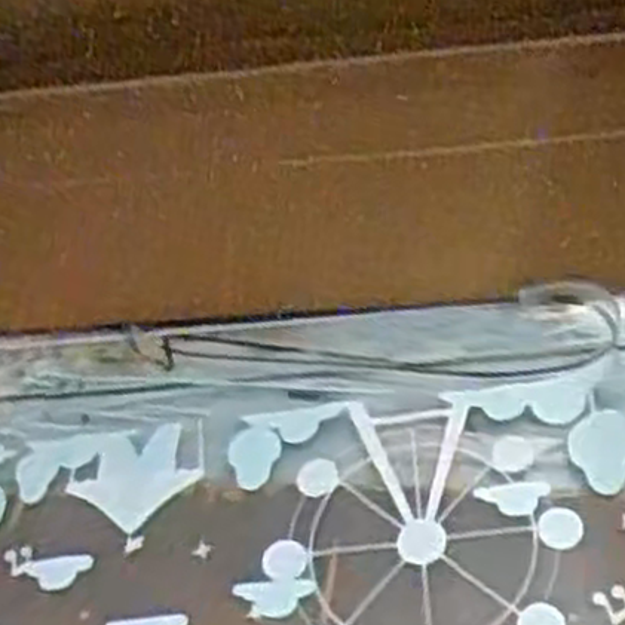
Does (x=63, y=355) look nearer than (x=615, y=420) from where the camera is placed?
No

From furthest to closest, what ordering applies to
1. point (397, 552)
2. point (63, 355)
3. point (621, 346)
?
point (63, 355) > point (621, 346) > point (397, 552)

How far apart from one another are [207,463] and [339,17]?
0.343 meters

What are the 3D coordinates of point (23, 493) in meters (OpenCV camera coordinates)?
(-0.189, 0.117, 0.788)

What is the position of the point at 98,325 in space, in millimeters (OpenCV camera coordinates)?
(-162, 9, 899)

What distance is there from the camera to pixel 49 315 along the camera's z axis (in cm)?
89.6

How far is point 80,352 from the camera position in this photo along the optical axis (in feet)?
2.912

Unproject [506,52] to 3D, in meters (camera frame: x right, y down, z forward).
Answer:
(0.121, -0.161, 0.701)

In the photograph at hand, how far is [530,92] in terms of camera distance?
726 millimetres

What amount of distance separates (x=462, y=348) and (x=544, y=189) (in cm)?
12.6

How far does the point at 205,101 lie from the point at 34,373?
26.1cm

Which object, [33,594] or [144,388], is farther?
[144,388]

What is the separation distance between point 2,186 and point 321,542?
32.6 cm

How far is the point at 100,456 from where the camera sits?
798 mm

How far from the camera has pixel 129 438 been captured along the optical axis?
0.807 meters

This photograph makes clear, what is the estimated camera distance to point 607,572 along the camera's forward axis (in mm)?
676

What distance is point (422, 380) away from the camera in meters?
0.799

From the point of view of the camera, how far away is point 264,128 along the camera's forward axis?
0.759 m

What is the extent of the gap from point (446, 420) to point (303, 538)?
12.0 cm

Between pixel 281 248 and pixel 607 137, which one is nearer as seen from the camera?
pixel 607 137

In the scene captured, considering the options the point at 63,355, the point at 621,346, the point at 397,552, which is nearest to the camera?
the point at 397,552

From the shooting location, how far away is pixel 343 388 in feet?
2.635

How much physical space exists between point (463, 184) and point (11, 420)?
36.0 cm
